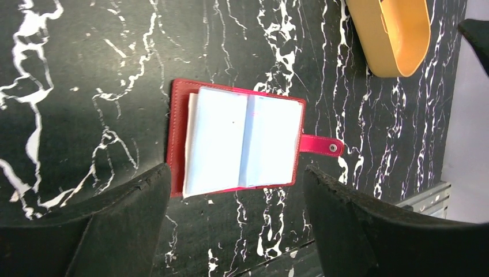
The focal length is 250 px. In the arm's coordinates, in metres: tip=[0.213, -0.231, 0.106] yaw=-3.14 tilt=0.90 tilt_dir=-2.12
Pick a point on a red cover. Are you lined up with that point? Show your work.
Red cover: at (316, 144)
Going straight down, the gripper lands at: (188, 151)
Error right in the image: about 0.162 m
Error up in the image: about -0.008 m (measured parallel to the ground, though from here the point appears above the landing spot)
Image right, in the arm's axes = (cos(yaw), sin(yaw)) = (cos(-3.14), sin(-3.14)) = (-1.000, -0.002)
Image up, in the arm's axes = (-sin(yaw), cos(yaw)) = (0.002, -1.000)
Move = error right * image right + error up * image up = 0.162 * (-1.000, -0.002) + (-0.008) * (0.002, -1.000) = (-0.162, 0.008) m
New position = tip + move = (0.213, -0.231) + (-0.162, 0.008) = (0.051, -0.223) m
Distance to move = sqrt((-0.162)^2 + 0.008^2) = 0.162 m
Lined up (within 0.02 m)? 0.162 >= 0.02, so no
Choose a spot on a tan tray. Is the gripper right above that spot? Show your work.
Tan tray: at (387, 45)
Going straight down, the gripper lands at: (188, 151)
Error right in the image: about 0.249 m
Error up in the image: about 0.112 m
Image right, in the arm's axes = (cos(yaw), sin(yaw)) = (cos(-3.14), sin(-3.14)) = (-1.000, -0.002)
Image up, in the arm's axes = (-sin(yaw), cos(yaw)) = (0.002, -1.000)
Move = error right * image right + error up * image up = 0.249 * (-1.000, -0.002) + 0.112 * (0.002, -1.000) = (-0.249, -0.112) m
New position = tip + move = (0.213, -0.231) + (-0.249, -0.112) = (-0.036, -0.343) m
Distance to move = sqrt((-0.249)^2 + (-0.112)^2) = 0.273 m
Lined up (within 0.02 m)? 0.273 >= 0.02, so no
